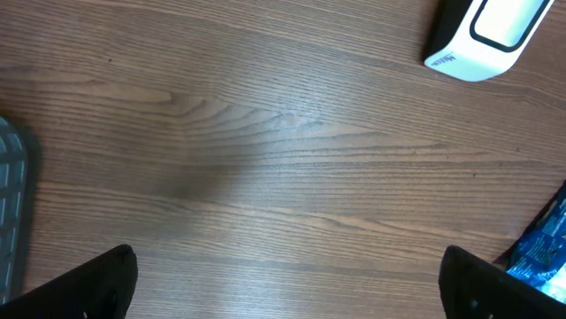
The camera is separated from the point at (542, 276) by 0.425 m.
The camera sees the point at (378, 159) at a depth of 0.390 m.
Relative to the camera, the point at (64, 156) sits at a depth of 0.324 m.
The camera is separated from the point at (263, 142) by 0.361 m.
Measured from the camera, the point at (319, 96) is 0.366 m away.
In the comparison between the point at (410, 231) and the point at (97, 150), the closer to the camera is the point at (97, 150).
